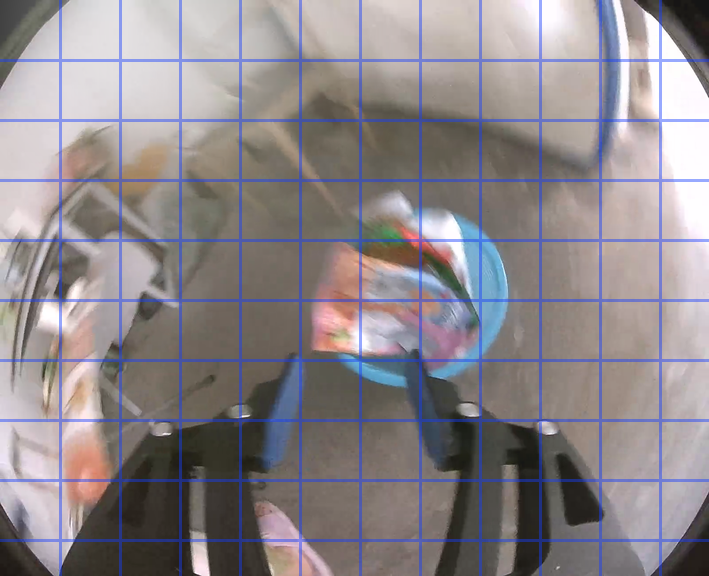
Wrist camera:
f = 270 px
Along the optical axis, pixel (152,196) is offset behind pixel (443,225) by 0.919 m.
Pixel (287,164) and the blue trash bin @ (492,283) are 1.137 m apart.
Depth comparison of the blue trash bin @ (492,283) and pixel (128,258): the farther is pixel (128,258).
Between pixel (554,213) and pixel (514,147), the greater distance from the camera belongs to pixel (514,147).
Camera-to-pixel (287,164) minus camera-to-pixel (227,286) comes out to 0.249 m.
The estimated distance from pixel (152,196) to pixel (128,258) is 1.079 m.
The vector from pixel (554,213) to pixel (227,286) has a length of 1.029 m.
